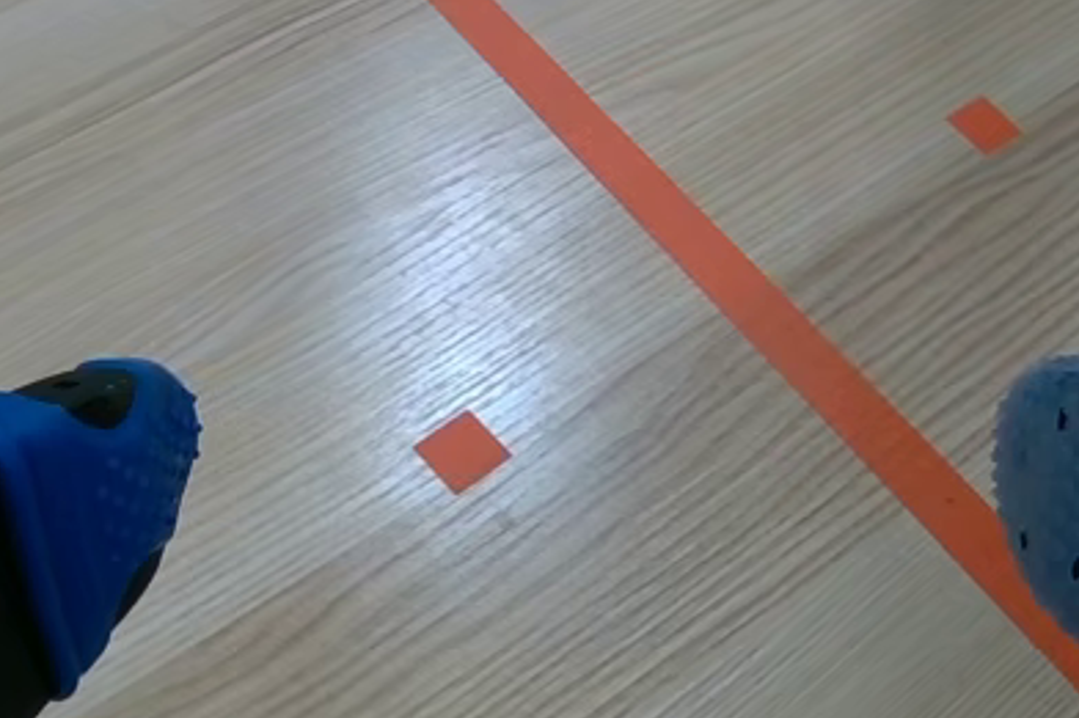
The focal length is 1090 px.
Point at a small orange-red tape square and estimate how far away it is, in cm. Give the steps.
Pixel: (461, 449)
Edge pixels: (435, 471), (488, 432)
Span in the image = √((488 − 435)² + (471 − 432)²) = 66 px
Physical span ≈ 1.9 cm
Distance = focal length × physical span / span in the image = 1090 × 1.9 / 66 = 31.4 cm
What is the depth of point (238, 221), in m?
0.347
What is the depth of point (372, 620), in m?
0.289
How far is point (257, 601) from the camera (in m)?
0.291
